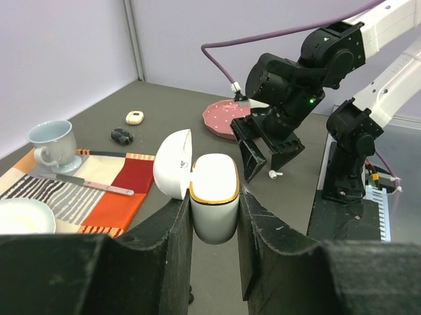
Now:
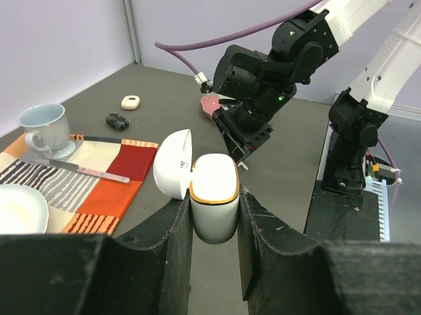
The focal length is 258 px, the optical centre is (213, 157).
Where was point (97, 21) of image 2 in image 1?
[102, 41]
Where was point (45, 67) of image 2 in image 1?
[53, 86]
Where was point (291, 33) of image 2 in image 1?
moved
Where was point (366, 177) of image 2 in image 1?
[366, 186]
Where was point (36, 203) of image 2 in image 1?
[44, 216]
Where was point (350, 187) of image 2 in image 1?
[350, 196]
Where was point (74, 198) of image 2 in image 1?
[80, 211]
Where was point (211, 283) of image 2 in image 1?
[214, 293]
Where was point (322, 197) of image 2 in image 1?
[323, 206]
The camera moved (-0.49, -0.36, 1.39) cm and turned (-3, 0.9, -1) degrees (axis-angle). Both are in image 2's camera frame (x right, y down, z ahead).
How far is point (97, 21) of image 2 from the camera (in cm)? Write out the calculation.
In image 1: (102, 41)
Lens distortion: small
Corrected for the turn = (102, 41) rotated by (3, -0.9, 1) degrees = (96, 21)
Parallax in x = 96 - 97 = -1 px, too small to triangulate
Depth by eye ≈ 79.4 cm
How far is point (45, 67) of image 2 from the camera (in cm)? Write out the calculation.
In image 1: (53, 86)
Lens distortion: small
Corrected for the turn = (53, 86) rotated by (3, -0.9, 1) degrees = (46, 68)
Parallax in x = 46 - 45 = 1 px, too small to triangulate
Depth by eye ≈ 68.8 cm
